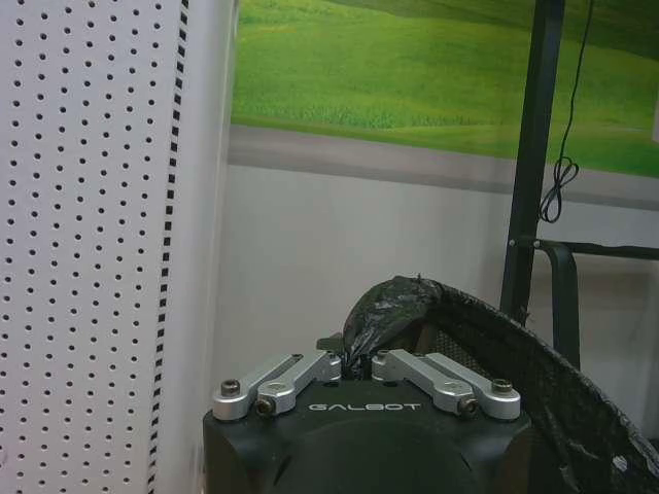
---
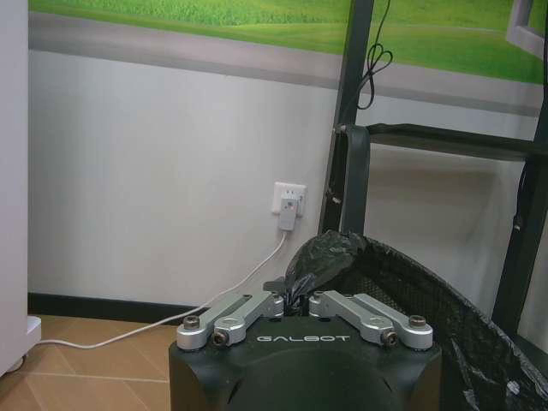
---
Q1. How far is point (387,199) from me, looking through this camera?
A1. 93.5 centimetres

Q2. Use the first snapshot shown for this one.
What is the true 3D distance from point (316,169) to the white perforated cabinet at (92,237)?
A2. 60.7 centimetres

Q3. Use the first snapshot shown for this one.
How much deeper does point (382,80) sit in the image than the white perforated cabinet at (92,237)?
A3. 56.4 centimetres

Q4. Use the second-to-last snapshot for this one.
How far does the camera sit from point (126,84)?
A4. 34.3 centimetres

